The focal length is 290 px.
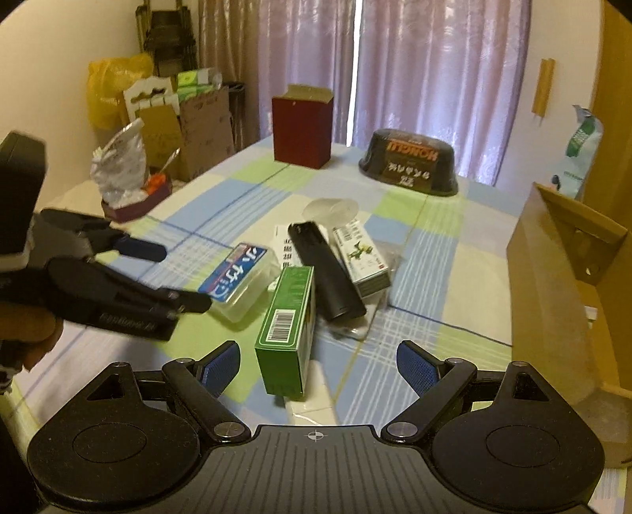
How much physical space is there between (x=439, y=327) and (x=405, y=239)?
157 mm

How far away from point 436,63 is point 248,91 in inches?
42.59

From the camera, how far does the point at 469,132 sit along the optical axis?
1181mm

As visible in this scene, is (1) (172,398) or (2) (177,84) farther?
(2) (177,84)

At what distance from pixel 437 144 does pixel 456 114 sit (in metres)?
0.951

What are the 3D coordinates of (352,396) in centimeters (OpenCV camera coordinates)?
(3.3, 10.9, 24.6)

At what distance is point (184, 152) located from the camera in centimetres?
105.7

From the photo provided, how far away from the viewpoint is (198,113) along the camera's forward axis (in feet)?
3.459

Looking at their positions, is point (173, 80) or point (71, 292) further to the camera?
point (173, 80)

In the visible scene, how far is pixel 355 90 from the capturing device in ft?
4.244

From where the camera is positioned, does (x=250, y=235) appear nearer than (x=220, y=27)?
Yes

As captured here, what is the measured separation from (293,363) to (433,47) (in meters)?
1.489

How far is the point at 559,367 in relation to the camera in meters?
0.162

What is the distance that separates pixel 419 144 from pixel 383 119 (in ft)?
3.394

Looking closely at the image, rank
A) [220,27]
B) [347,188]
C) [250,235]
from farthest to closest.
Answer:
1. [220,27]
2. [347,188]
3. [250,235]

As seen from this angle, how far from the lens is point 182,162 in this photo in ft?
3.557

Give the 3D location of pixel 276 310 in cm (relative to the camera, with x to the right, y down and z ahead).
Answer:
(-3.0, 2.9, 23.1)

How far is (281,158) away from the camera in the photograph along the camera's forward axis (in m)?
0.593

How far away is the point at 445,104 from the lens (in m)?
1.162

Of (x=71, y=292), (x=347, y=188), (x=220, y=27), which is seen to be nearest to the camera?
(x=71, y=292)

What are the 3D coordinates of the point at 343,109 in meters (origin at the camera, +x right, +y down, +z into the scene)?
(0.150, -0.863, 1.382)

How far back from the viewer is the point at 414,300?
333 mm

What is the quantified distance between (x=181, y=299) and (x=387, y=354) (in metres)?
0.197
